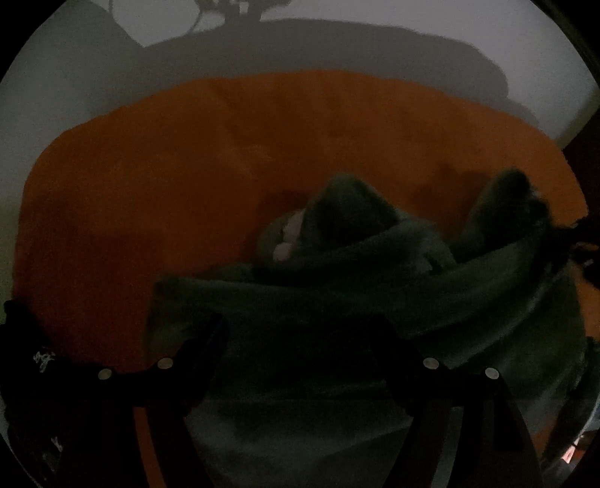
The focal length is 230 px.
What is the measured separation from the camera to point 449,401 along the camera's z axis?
5.0 centimetres

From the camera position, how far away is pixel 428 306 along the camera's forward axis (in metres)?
0.113

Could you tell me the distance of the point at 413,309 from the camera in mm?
113

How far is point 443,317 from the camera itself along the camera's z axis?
0.361 feet

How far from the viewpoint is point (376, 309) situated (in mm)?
115

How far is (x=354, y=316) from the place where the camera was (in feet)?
0.380
